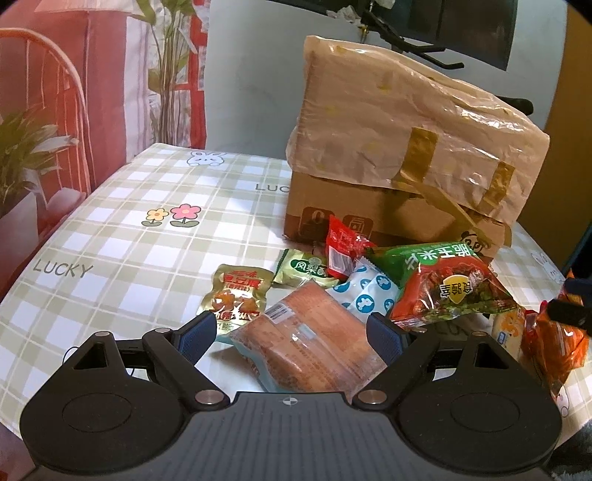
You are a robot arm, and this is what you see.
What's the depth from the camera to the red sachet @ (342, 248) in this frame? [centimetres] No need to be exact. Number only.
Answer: 27
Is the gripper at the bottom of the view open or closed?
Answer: The gripper is open, with its two fingers apart.
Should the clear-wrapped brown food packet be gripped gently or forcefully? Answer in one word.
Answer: Gently
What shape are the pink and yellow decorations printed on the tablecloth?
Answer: Flower-shaped
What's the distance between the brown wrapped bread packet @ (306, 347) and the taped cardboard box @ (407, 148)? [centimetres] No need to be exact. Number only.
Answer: 19
